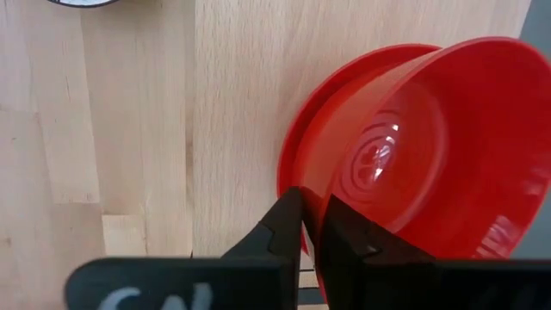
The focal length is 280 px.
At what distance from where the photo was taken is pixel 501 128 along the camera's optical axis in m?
0.137

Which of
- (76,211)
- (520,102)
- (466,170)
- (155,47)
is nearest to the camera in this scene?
(520,102)

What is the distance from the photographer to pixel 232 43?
0.157 metres

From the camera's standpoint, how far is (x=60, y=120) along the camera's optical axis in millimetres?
288

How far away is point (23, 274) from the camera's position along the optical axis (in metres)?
0.329

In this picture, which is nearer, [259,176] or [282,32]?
[282,32]

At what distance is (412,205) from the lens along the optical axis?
165 mm

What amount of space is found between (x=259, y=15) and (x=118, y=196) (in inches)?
10.62

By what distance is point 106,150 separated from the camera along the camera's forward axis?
0.305 metres

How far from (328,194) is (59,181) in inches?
13.15

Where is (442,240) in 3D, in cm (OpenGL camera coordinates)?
(9.5, -4.7, -15.6)

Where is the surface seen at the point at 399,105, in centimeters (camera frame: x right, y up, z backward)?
(6.4, 2.6, -14.2)

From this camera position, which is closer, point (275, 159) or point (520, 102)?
point (520, 102)

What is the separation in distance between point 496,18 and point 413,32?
0.058 metres

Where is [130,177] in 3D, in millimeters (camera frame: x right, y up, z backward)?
(-162, -24, -319)

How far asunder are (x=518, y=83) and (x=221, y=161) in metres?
0.151

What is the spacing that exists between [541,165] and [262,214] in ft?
0.495

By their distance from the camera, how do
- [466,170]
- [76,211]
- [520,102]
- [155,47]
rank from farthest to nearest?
[76,211] → [155,47] → [466,170] → [520,102]

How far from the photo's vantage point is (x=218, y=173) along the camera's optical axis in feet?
0.582

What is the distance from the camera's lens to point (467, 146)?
0.505 ft

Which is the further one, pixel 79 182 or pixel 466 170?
pixel 79 182

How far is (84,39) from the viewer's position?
27.1cm

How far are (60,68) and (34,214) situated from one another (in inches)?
6.58
